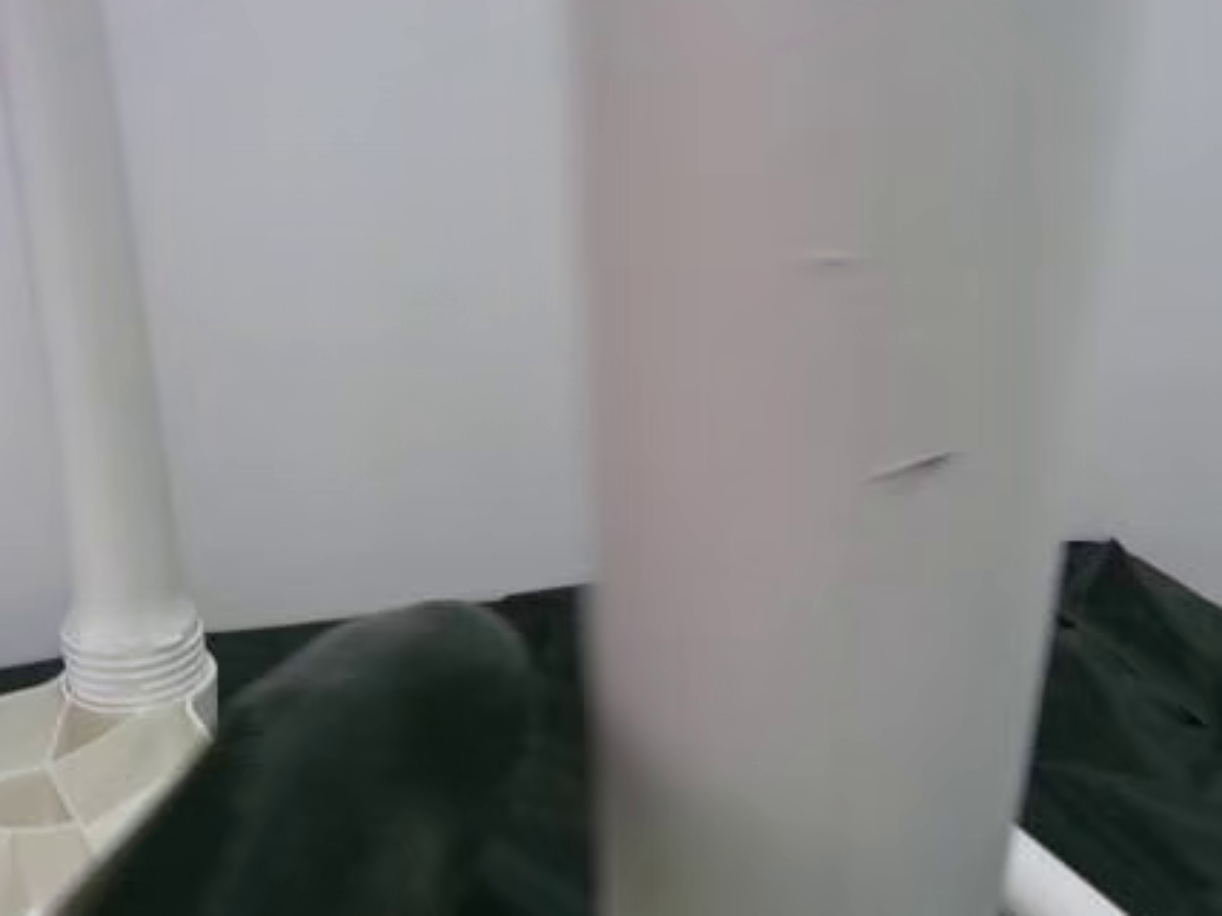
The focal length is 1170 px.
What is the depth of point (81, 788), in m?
0.374
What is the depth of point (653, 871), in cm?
9.8
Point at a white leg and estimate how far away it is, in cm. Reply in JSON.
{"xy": [825, 619], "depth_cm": 8.1}
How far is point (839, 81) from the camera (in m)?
0.067
